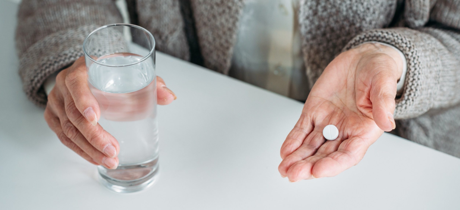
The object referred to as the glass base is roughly 5.6 cm long.
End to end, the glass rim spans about 5.7 cm.
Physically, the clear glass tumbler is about 14.4 cm in length.
